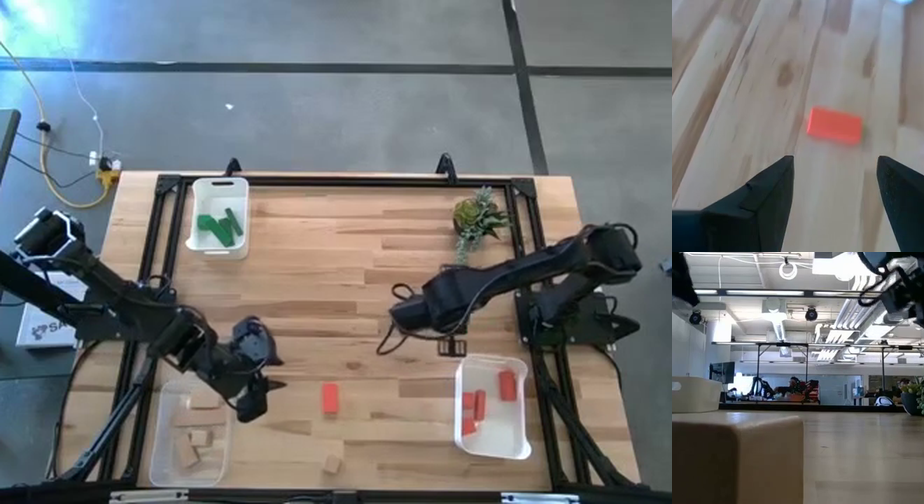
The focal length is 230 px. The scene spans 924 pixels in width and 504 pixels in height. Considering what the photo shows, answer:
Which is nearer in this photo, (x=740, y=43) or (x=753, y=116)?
(x=753, y=116)

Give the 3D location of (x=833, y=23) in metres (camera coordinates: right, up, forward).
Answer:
(0.053, 0.153, 0.335)

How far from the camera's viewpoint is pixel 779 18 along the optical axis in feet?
1.059

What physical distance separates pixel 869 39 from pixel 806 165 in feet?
0.718

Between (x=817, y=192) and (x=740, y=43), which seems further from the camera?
(x=740, y=43)

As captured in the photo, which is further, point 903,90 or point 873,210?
point 903,90

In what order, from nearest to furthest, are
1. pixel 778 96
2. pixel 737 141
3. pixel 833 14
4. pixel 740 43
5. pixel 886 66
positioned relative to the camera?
pixel 737 141 < pixel 778 96 < pixel 740 43 < pixel 886 66 < pixel 833 14

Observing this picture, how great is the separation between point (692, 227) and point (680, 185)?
216 mm

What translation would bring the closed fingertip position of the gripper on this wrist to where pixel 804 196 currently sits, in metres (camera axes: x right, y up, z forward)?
(-0.013, -0.053, 0.129)

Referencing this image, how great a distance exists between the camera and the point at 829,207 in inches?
9.27

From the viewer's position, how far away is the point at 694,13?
30.3cm

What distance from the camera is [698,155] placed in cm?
23.8

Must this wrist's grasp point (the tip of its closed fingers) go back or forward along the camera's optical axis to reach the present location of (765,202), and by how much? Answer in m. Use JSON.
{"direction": "back", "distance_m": 0.044}

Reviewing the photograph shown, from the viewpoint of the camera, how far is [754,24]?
1.023 ft

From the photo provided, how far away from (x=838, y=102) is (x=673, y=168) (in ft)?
0.637

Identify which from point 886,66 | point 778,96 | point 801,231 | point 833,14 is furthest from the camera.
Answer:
point 833,14

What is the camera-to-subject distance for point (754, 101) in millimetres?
269

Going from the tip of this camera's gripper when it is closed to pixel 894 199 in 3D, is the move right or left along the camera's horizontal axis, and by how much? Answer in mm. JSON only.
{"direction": "right", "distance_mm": 18}

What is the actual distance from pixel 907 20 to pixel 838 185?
305 mm

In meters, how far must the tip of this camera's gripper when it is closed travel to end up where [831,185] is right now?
0.145

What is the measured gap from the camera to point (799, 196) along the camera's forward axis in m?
0.236

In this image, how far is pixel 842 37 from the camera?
0.327 metres

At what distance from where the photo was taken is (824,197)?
23.9 centimetres

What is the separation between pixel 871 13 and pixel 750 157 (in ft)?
0.969

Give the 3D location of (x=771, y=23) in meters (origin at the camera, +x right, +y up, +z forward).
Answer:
(-0.035, 0.141, 0.317)

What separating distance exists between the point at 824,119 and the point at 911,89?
0.149 meters

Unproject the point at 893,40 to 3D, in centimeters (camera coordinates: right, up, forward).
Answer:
(15.0, 13.4, 34.2)
